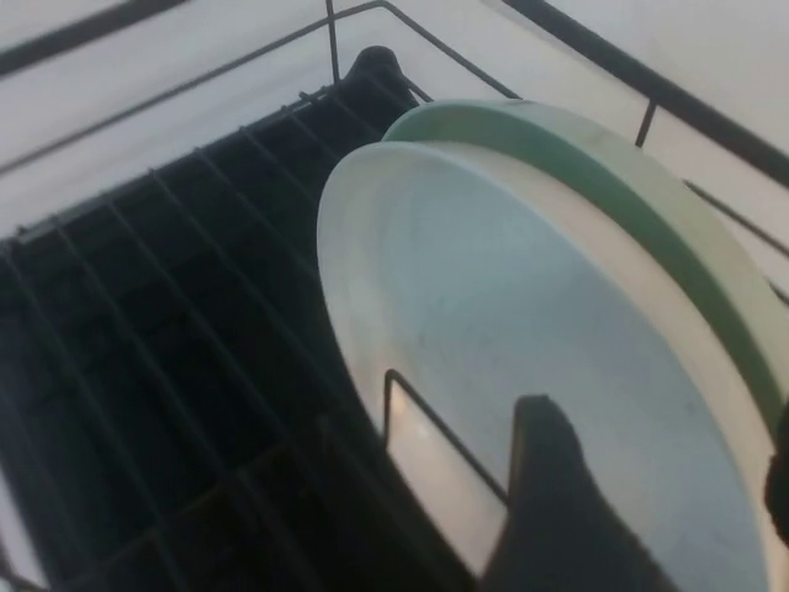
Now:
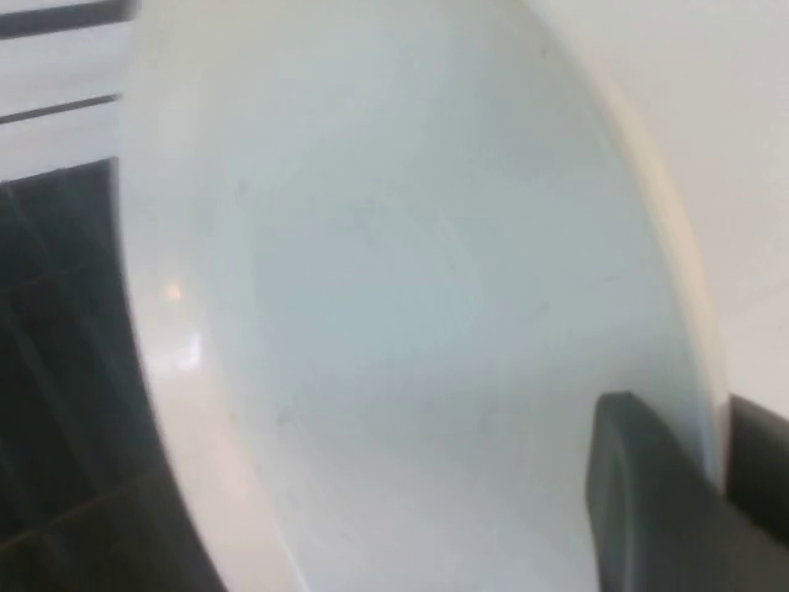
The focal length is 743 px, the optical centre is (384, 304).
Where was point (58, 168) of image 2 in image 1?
[194, 151]
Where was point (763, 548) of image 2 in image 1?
on the gripper
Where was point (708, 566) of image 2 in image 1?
on the gripper
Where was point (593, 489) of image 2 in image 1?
on the gripper
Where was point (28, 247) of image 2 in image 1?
[177, 229]
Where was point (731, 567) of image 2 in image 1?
on the gripper
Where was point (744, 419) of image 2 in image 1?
on the gripper
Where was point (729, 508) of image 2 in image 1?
on the gripper
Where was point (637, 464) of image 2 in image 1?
on the gripper
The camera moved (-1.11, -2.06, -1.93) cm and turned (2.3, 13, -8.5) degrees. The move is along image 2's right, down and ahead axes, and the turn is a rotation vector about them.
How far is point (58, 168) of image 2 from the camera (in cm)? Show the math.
Same point in image 1: (194, 151)
Lens distortion: small
Corrected for the turn = (194, 151) rotated by (-2.3, -13, 8.5) degrees = (29, 129)
Parallax in y = 129 - 168 = -39 px
Pixels from centre = 129 - 304 = -175 px
Depth = (focal length * move down - pixels from centre * move ahead) / parallax = (743 * (-2.06) - (-175) * (-1.93)) / (-39) = (-1530.58 - 337.75) / (-39) = -1868.33 / (-39) = 47.9 cm
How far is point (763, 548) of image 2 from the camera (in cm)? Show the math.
Same point in image 1: it moves with the camera, so can't triangulate
Depth ~ 7.2 cm
